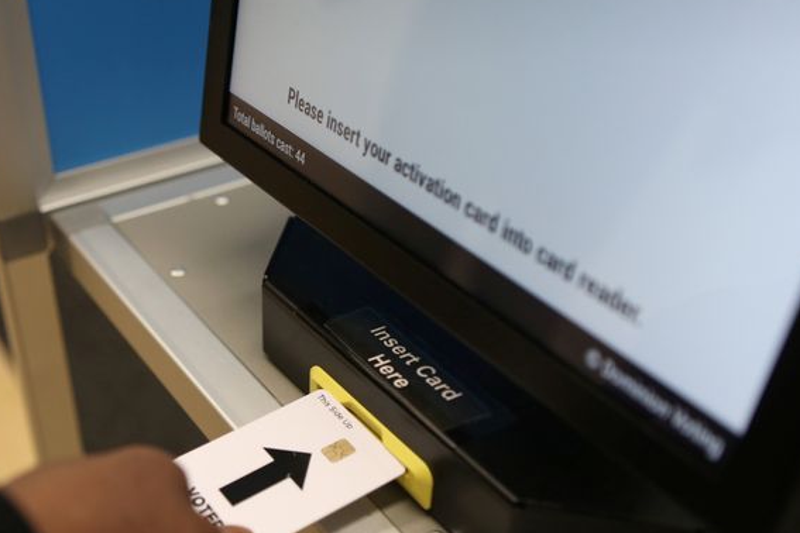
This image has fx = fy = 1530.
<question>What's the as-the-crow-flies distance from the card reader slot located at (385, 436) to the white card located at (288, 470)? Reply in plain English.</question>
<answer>The white card located at (288, 470) lies at a distance from the card reader slot located at (385, 436) of about 37 millimeters.</answer>
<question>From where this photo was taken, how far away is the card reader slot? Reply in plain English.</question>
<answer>Relative to the camera, the card reader slot sits at a depth of 538 millimeters.</answer>
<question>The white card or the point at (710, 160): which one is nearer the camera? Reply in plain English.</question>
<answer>Between the point at (710, 160) and the white card, the nearer to the camera turns out to be the point at (710, 160).</answer>
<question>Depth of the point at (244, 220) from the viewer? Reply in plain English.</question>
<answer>The camera depth at the point at (244, 220) is 680 millimeters.</answer>
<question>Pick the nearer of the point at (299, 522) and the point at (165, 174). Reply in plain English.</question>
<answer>Comparing the point at (299, 522) with the point at (165, 174), the nearer to the camera is the point at (299, 522).</answer>
